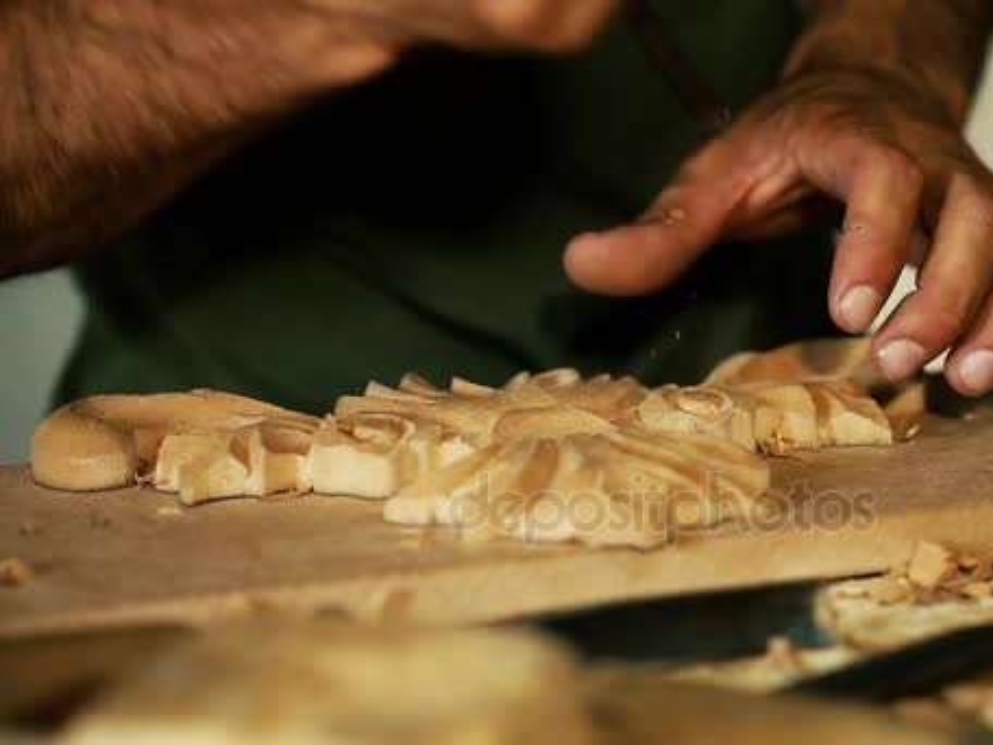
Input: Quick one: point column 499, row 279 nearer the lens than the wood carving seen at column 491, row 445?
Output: no
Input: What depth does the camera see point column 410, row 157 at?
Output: 779 mm
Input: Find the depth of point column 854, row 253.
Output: 668 mm
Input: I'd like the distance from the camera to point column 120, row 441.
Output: 625 mm
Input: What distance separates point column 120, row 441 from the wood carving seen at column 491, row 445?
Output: 115 mm
